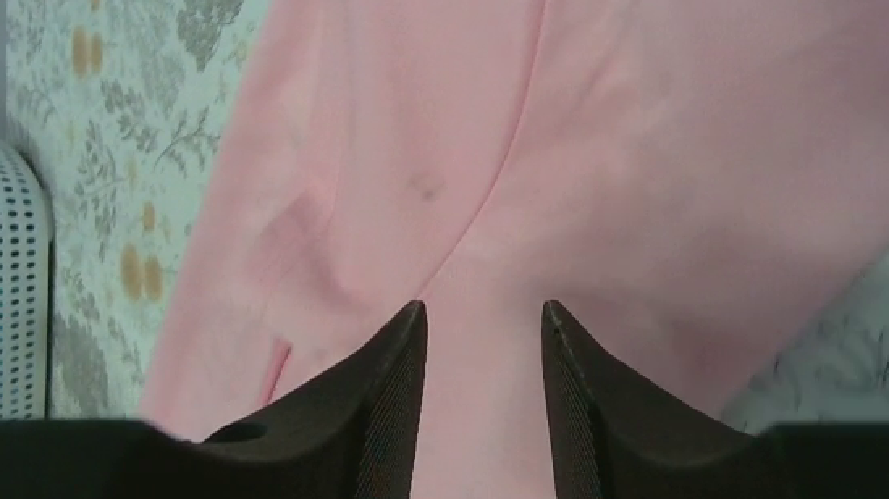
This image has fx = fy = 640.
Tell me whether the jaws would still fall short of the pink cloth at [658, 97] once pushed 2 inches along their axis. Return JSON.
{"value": false}
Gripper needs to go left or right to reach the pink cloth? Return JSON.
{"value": "right"}
